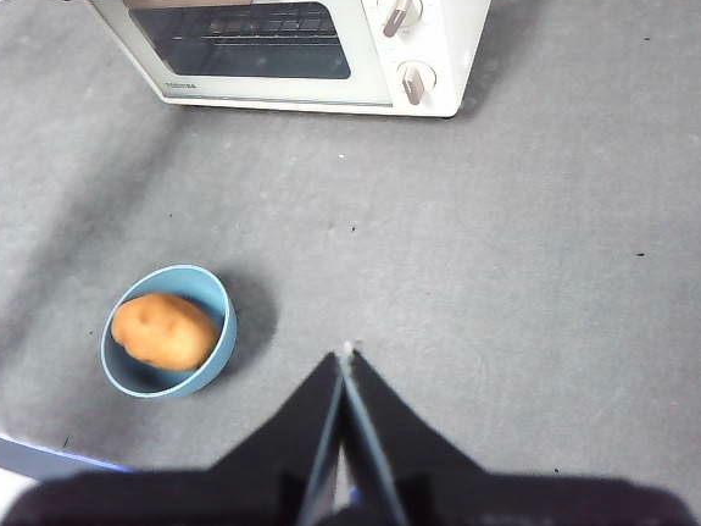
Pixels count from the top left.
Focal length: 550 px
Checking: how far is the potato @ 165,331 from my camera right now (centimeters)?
46.1 cm
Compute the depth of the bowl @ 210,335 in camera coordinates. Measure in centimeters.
48.0 cm
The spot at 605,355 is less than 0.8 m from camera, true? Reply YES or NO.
YES
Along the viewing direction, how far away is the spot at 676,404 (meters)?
0.394 m
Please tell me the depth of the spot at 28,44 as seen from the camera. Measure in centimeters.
86.0 cm
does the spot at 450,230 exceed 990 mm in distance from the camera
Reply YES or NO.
NO
